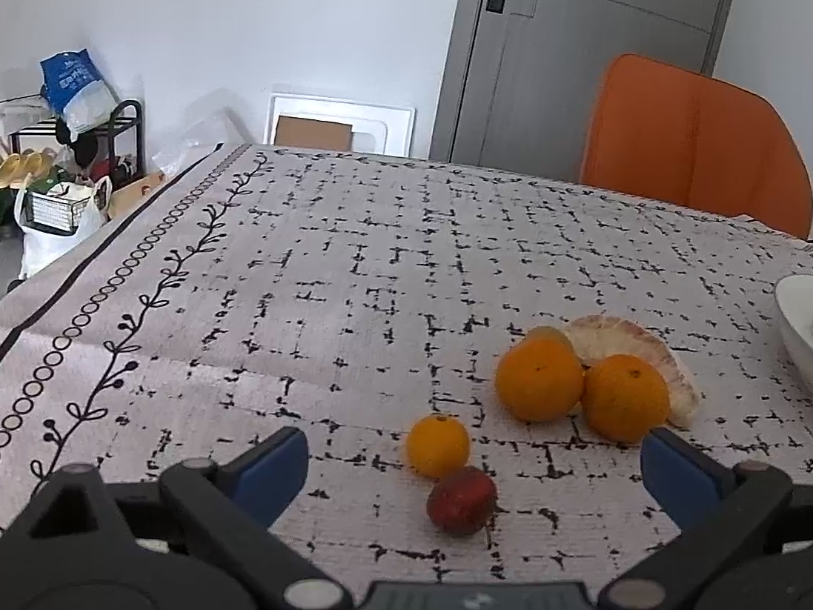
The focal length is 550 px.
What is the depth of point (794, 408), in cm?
29.4
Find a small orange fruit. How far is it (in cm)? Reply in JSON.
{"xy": [439, 445], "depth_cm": 20.2}
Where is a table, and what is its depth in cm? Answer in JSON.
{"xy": [348, 282], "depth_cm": 31.2}
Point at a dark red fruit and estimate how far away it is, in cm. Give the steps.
Position in the image: (461, 499)
Edge pixels: (433, 526), (492, 480)
Span in pixels = sqrt((492 - 433)^2 + (526 - 480)^2) = 75 px
Real span ≈ 2.6 cm
Distance = focal length * real span / span in pixels = 550 * 2.6 / 75 = 19.1 cm
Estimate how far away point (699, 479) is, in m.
0.10
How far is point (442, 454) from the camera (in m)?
0.20
